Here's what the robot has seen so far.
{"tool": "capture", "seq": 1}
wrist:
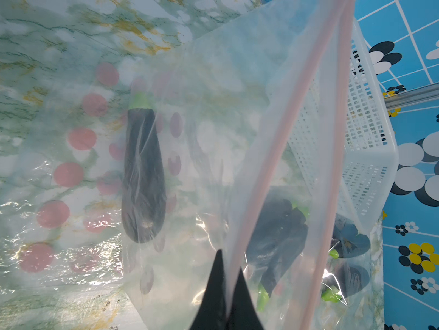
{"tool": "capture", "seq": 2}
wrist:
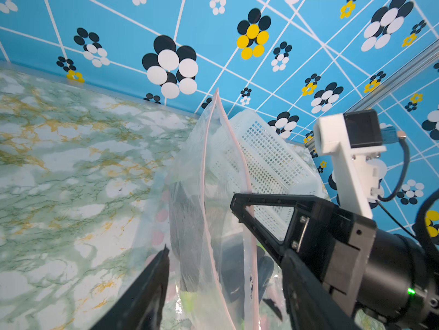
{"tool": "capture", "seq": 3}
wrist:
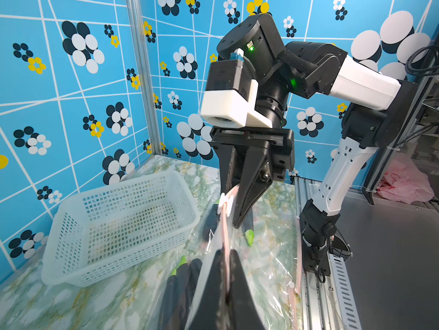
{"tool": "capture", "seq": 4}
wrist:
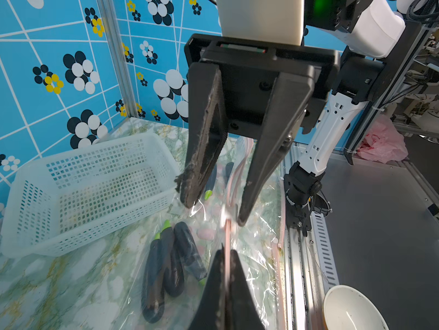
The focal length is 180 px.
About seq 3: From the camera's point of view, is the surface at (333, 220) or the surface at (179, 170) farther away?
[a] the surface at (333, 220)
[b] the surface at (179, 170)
[b] the surface at (179, 170)
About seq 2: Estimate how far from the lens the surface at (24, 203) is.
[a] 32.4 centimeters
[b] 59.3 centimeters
[a] 32.4 centimeters
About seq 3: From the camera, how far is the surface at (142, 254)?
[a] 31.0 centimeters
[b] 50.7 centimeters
[b] 50.7 centimeters
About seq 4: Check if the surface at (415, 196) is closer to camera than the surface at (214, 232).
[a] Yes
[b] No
[b] No
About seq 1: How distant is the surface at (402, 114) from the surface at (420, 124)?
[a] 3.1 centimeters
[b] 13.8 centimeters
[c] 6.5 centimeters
[c] 6.5 centimeters
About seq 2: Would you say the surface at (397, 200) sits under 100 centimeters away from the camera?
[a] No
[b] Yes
[b] Yes
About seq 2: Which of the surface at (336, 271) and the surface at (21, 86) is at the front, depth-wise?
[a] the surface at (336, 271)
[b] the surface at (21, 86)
[a] the surface at (336, 271)
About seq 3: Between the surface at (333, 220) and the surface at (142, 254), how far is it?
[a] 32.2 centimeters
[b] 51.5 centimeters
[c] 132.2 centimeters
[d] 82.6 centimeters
[b] 51.5 centimeters
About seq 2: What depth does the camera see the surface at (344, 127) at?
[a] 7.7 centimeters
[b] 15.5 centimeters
[b] 15.5 centimeters
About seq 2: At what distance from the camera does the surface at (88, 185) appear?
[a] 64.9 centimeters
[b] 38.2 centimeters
[b] 38.2 centimeters
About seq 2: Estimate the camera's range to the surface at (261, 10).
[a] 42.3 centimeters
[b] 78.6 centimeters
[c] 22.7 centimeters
[a] 42.3 centimeters
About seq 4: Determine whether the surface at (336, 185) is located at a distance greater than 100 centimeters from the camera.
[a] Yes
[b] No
[b] No
